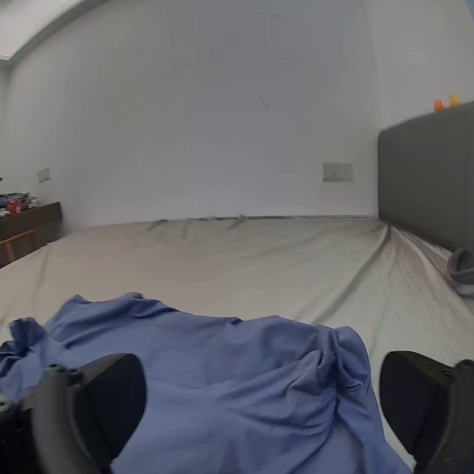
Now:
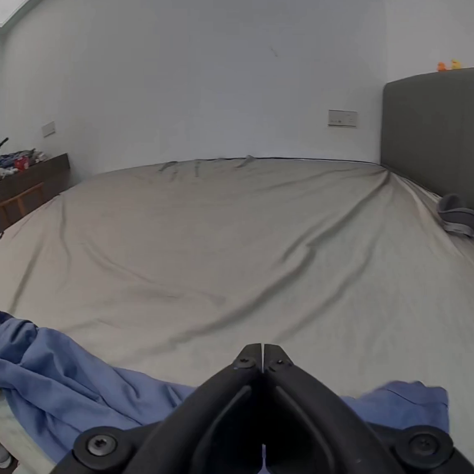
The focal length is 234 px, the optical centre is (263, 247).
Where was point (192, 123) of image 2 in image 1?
[183, 180]
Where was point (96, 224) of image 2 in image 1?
[71, 289]
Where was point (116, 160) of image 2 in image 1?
[107, 214]
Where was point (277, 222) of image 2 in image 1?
[264, 301]
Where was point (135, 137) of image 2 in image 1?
[126, 192]
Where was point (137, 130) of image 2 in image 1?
[128, 184]
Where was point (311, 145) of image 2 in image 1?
[306, 202]
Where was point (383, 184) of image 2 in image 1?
[384, 243]
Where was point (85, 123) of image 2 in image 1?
[78, 173]
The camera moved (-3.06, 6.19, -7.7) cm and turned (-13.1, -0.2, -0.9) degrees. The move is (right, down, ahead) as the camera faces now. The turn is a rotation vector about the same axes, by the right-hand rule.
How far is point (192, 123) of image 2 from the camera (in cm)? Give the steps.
Same point in image 1: (183, 180)
Lens distortion: too large to triangulate
Depth by eye ≈ 125.4 cm
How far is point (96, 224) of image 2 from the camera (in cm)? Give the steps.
Same point in image 1: (71, 289)
Lens distortion: too large to triangulate
Depth by eye ≈ 61.3 cm
